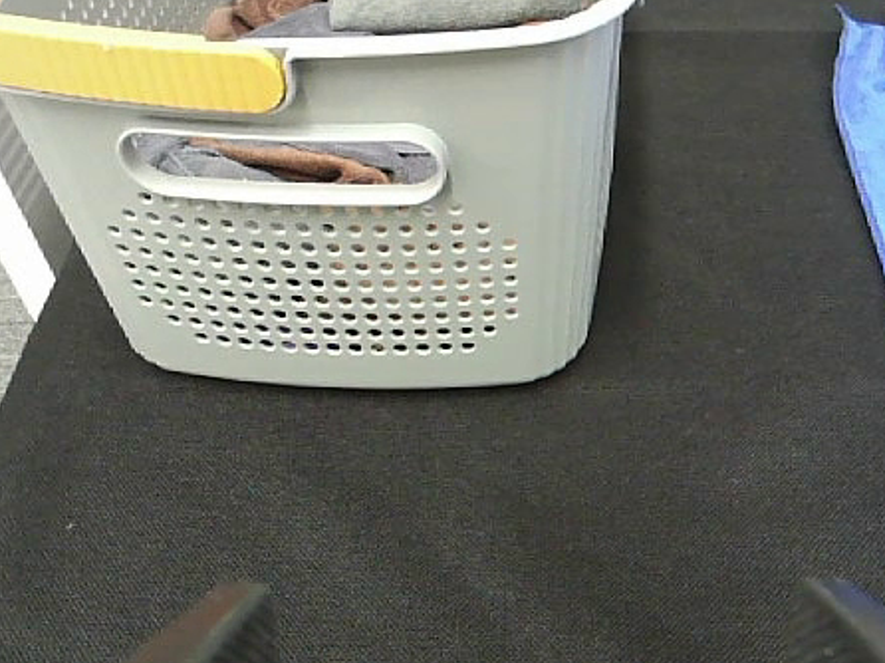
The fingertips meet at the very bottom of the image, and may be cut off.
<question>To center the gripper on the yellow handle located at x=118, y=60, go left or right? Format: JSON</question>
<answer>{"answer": "left"}</answer>
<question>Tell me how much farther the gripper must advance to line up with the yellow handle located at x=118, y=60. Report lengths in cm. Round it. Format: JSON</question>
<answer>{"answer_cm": 25}</answer>
